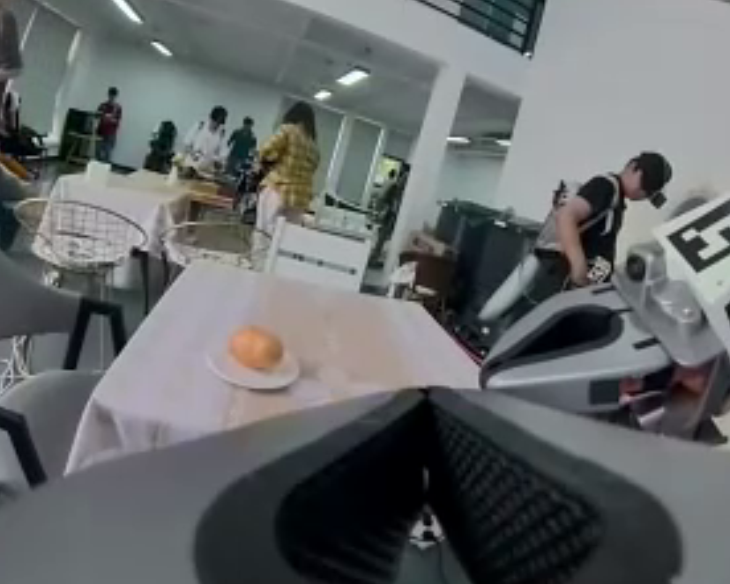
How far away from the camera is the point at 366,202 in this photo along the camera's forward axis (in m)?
6.477

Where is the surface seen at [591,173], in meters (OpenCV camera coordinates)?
(1.863, -0.929, 2.853)

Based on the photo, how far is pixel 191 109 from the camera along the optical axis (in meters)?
6.299

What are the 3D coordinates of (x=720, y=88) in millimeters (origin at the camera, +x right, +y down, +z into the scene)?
(2405, -1272, 1816)

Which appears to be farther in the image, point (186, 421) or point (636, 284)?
point (186, 421)

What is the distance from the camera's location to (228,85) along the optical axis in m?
6.287

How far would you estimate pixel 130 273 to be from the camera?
8.660 feet

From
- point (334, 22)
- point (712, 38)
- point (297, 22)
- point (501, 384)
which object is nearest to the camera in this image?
point (501, 384)

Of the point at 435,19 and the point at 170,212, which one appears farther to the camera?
the point at 435,19

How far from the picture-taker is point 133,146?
6.355 meters

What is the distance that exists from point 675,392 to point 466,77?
4.121m

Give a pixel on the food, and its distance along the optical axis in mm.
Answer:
(255, 347), 653 mm

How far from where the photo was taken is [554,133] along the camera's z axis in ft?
10.633

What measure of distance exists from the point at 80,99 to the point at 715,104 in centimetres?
863.3

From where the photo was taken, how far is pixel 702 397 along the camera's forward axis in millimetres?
181

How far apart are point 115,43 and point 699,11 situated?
8173 millimetres

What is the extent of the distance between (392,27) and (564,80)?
1.749m

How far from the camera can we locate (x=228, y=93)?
634.7 cm
